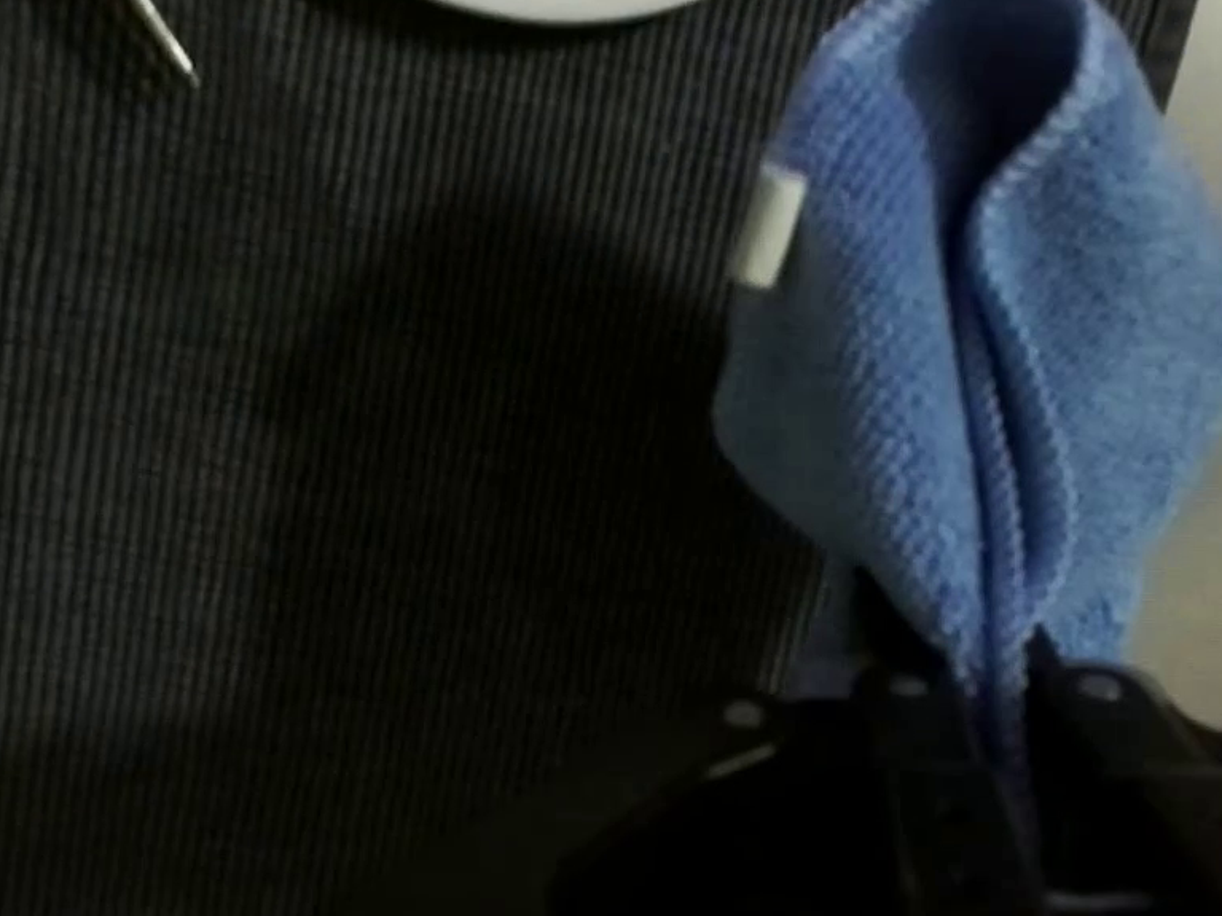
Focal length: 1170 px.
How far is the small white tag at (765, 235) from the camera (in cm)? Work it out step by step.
Physical size ≈ 1.5 cm
Edges: (749, 287), (787, 169)
Size in the image = √((787 - 749)² + (287 - 169)²) = 124 px
Depth = focal length · physical size / size in the image = 1170 · 1.5 / 124 = 14.2 cm
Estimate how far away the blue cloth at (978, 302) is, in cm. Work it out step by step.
Physical size ≈ 7.5 cm
Edges: (792, 99), (1169, 512)
Size in the image = √((1169 - 792)² + (512 - 99)²) = 559 px
Depth = focal length · physical size / size in the image = 1170 · 7.5 / 559 = 15.7 cm
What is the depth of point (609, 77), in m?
0.213
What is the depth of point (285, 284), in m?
0.216
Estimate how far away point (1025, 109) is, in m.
0.152
